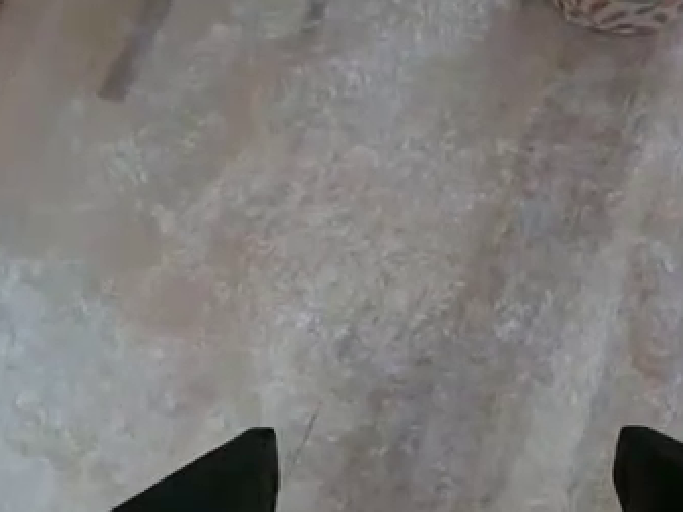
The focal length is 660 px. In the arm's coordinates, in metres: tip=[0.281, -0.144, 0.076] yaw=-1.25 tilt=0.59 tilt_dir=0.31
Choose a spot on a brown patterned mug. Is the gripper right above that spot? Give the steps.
Brown patterned mug: pixel (625, 3)
Spot straight below the gripper: (426, 477)
Error right in the image: about 0.071 m
Error up in the image: about 0.160 m
Image right, in the arm's axes = (cos(yaw), sin(yaw)) = (cos(-1.25), sin(-1.25)) = (0.315, -0.949)
Image up, in the arm's axes = (-sin(yaw), cos(yaw)) = (0.949, 0.315)
Move = error right * image right + error up * image up = 0.071 * (0.315, -0.949) + 0.160 * (0.949, 0.315) = (0.174, -0.017) m
Target = tip + move = (0.281, -0.144) + (0.174, -0.017) = (0.455, -0.161) m
Distance to move = sqrt(0.174^2 + (-0.017)^2) = 0.175 m
Lined up (within 0.02 m)? 0.175 >= 0.02, so no
